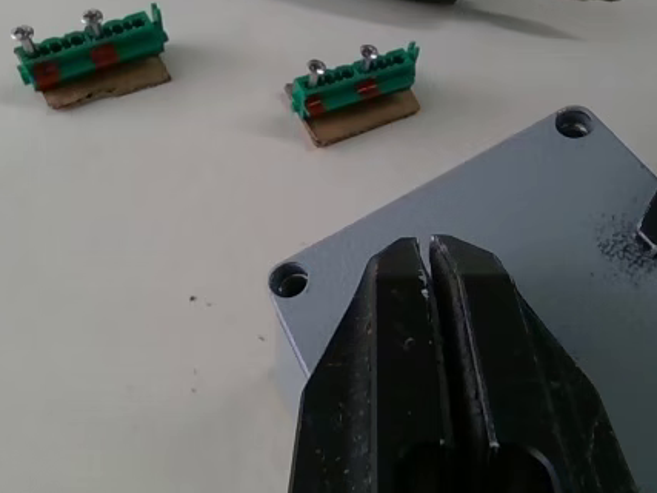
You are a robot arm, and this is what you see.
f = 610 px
The estimated depth of the surface at (463,177) from the camera is 12.3 centimeters.
When the surface at (37,284) and the surface at (628,39) are compared by camera distance, the farther is the surface at (628,39).
Comparing the surface at (325,291) and the surface at (214,217), the smaller distance from the camera belongs to the surface at (325,291).
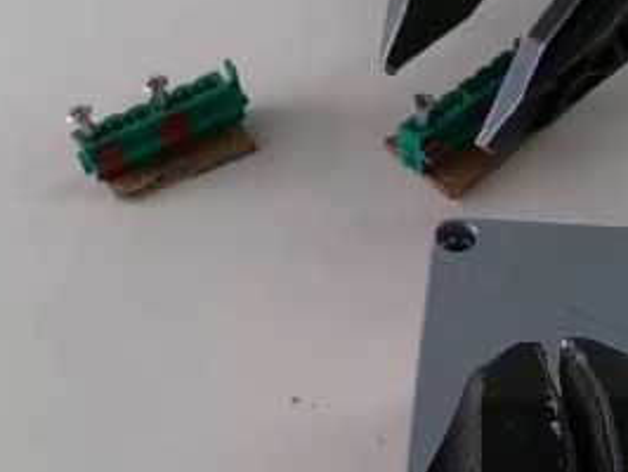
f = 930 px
The estimated depth of the surface at (466,62) from the camera is 28.6 centimeters.
When the surface at (83,97) and the surface at (100,300) are compared by camera distance, the farther is the surface at (83,97).
Comparing the surface at (378,112) and the surface at (329,341), the smaller distance from the camera belongs to the surface at (329,341).
